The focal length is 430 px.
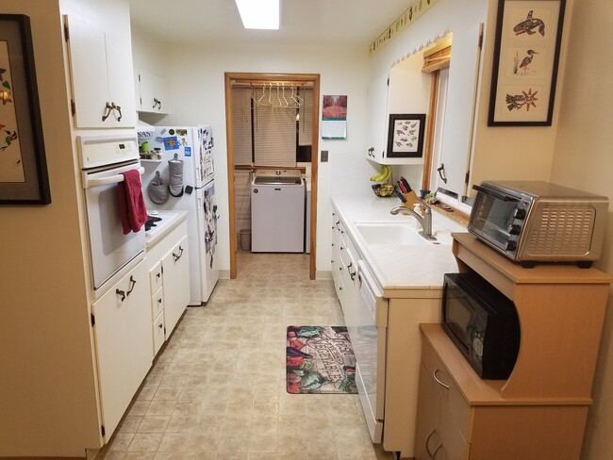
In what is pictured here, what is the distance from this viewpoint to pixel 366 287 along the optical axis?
6.97 ft

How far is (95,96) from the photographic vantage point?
6.05 feet

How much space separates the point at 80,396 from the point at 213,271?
224cm

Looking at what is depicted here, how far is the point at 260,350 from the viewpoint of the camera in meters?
3.09

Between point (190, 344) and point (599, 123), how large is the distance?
9.11ft

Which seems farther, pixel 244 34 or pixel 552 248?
pixel 244 34

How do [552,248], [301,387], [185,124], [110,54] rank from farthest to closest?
[185,124] > [301,387] > [110,54] > [552,248]

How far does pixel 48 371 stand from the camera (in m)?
1.88

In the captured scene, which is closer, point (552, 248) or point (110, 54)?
point (552, 248)

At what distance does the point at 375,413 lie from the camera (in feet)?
6.55

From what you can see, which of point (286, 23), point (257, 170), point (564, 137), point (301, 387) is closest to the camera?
point (564, 137)

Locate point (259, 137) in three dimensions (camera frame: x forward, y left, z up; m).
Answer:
(5.71, 0.62, 1.23)

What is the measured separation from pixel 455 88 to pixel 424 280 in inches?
35.2

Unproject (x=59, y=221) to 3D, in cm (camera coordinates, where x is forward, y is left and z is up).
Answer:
(173, 99, 4)

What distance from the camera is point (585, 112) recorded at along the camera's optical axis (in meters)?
1.53

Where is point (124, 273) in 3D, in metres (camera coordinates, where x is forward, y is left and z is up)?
(2.17, 0.92, -0.22)

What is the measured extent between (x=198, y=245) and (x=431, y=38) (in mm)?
2364

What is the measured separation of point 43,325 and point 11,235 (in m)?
0.41

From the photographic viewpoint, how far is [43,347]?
1860mm

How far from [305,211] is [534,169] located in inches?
148

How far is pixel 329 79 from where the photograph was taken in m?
4.09

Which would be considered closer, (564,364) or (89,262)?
(564,364)

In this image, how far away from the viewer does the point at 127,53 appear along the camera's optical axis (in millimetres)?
2244
